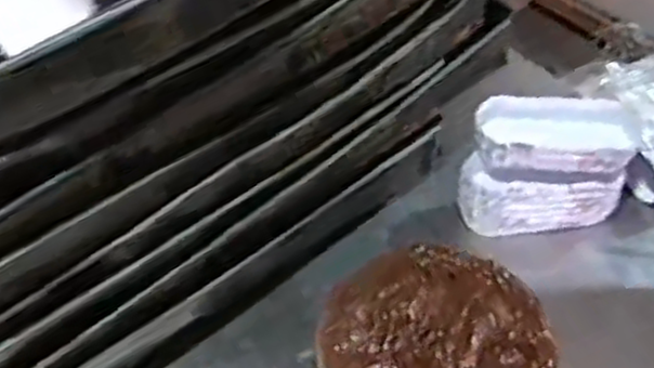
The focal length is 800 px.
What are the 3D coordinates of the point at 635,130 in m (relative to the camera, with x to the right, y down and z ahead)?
(0.285, -0.049, 0.732)

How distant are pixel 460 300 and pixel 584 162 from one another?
0.586 ft

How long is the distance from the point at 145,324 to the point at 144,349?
2.5 centimetres

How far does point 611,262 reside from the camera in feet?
2.417

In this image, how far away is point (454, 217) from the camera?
769 mm

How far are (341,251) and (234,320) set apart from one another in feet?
0.382

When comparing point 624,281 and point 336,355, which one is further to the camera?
point 624,281

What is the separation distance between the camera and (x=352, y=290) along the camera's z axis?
642 millimetres

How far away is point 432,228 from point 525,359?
7.12 inches

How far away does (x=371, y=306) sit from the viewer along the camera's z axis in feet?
2.089

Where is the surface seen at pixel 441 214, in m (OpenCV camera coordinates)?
(0.111, 0.029, 0.773)

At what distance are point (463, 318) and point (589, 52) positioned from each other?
1.394 feet

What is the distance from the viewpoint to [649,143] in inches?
29.49

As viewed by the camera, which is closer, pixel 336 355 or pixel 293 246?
pixel 336 355

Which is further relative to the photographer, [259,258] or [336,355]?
[259,258]

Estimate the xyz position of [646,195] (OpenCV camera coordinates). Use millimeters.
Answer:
(311, 11, 772)

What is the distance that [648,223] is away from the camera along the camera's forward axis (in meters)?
0.763

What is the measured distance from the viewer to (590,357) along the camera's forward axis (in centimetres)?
69.0

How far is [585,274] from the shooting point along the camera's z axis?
733mm

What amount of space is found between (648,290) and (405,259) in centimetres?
22.6

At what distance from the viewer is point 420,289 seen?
0.646 meters
